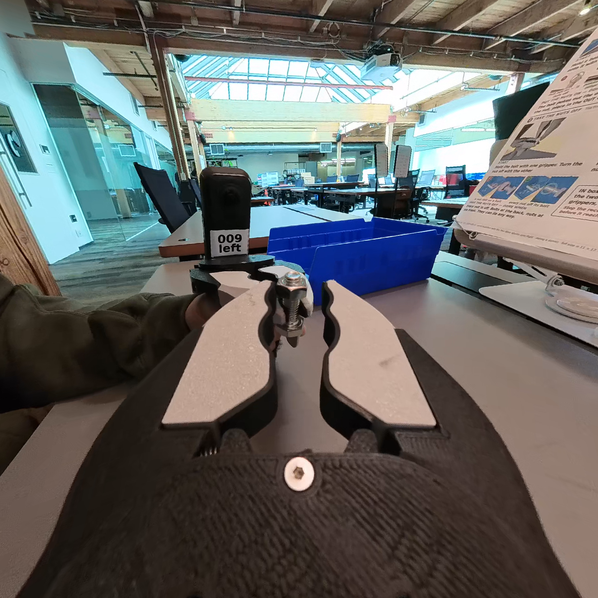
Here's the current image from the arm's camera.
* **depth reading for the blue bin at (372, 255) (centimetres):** 41
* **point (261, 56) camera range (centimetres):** 412
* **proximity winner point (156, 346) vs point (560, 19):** point (156, 346)
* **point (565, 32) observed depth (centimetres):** 448
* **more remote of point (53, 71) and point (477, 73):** point (477, 73)
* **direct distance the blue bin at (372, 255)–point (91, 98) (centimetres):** 628
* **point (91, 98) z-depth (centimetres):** 427
